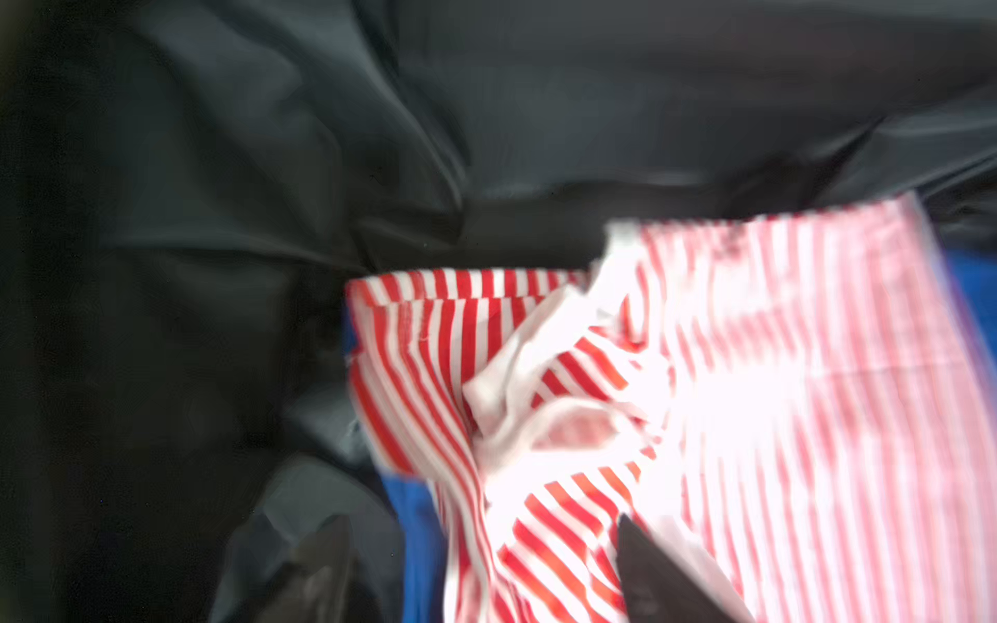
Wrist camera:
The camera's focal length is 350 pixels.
| pre-approach TCP alignment for the red-and-white striped cloth at (x=825, y=398) | 14.0 cm to the right, 0.1 cm up |
| fingers to the red-and-white striped cloth at (x=825, y=398) forward along the tool axis | 5.1 cm |
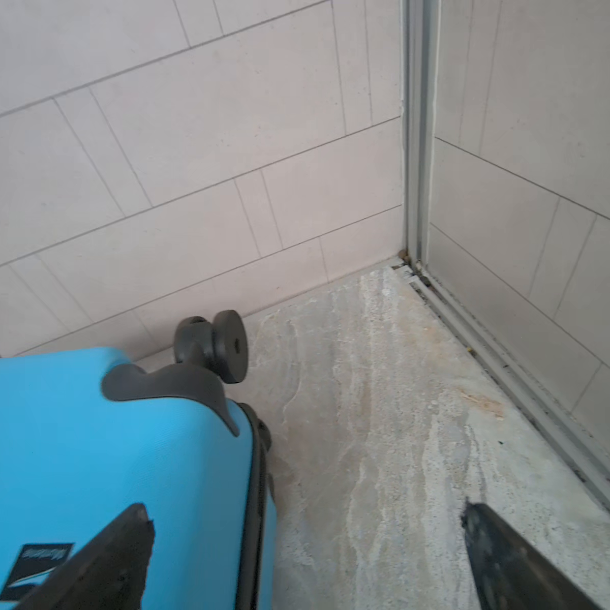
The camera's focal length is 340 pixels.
| fingers to the black wheel at (x=231, y=357) forward along the tool axis | 17.0 cm |
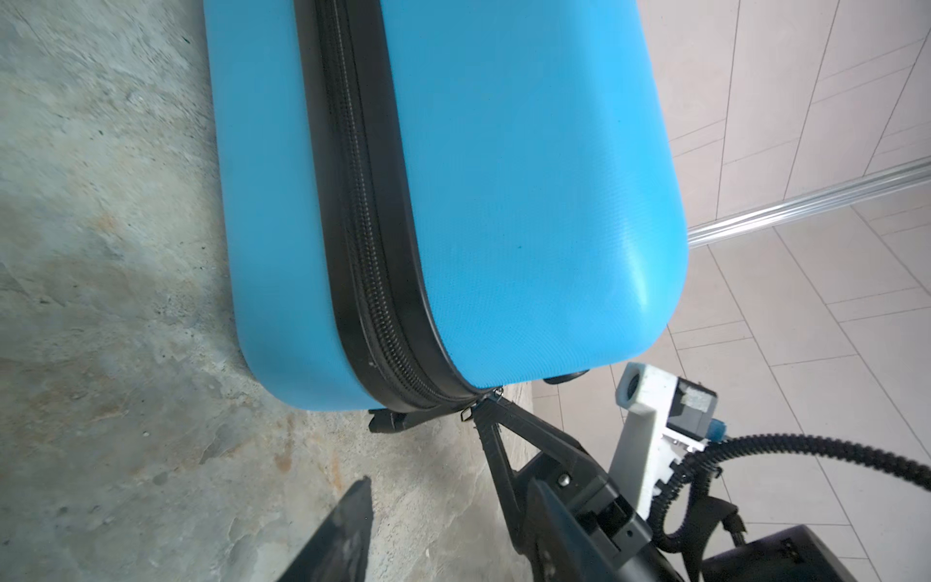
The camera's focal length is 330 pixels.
| fingers to the luggage at (x=454, y=217) forward along the tool axis | 5.2 cm |
